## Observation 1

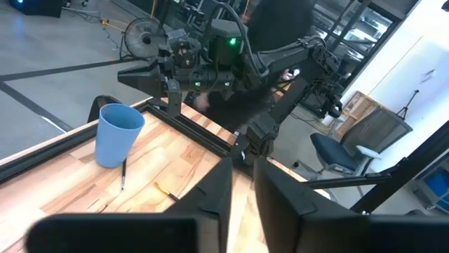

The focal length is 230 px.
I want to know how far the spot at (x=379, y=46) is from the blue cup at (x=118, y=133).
4.58 meters
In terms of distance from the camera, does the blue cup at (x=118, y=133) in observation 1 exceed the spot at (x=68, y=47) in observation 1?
nope
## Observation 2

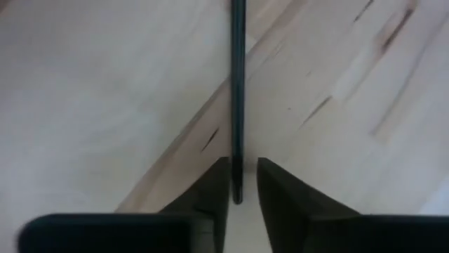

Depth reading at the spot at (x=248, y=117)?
0.10 meters
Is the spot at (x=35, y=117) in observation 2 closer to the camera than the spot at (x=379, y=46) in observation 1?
yep
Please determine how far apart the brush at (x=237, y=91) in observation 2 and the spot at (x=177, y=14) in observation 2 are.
0.04 meters
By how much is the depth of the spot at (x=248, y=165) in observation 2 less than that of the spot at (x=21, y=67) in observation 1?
1.80 meters
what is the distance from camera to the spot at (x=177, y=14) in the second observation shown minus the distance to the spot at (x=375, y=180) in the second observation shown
-0.02 meters
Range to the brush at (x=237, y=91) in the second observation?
0.10 meters
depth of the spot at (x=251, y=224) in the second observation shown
0.11 meters
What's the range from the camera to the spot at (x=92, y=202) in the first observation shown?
0.41 meters
